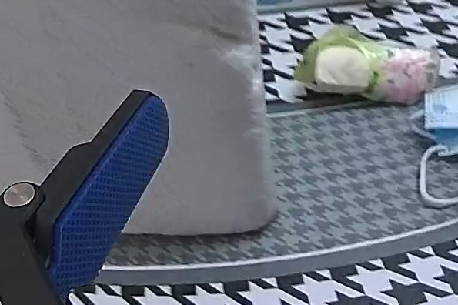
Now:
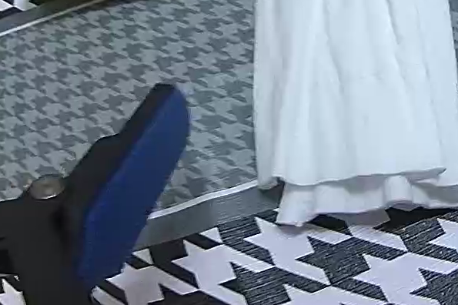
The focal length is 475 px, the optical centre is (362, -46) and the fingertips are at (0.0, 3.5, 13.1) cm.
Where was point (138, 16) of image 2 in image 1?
[396, 116]
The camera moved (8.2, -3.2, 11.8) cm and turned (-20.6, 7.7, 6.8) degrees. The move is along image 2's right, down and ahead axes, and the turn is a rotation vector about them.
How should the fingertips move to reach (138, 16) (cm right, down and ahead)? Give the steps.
Match in image 1: (396, 116)
Lens distortion: too large to triangulate
Depth ≈ 18.3 cm
Right of the camera ≈ -9.4 cm
Down from the camera ≈ 2.6 cm
Offset = (right, down, depth) - fingertips = (-9.4, 2.6, 18.3) - (0.0, 3.5, 13.1) = (-9.4, -0.9, 5.2) cm
Would closing now pinch that exact spot? no
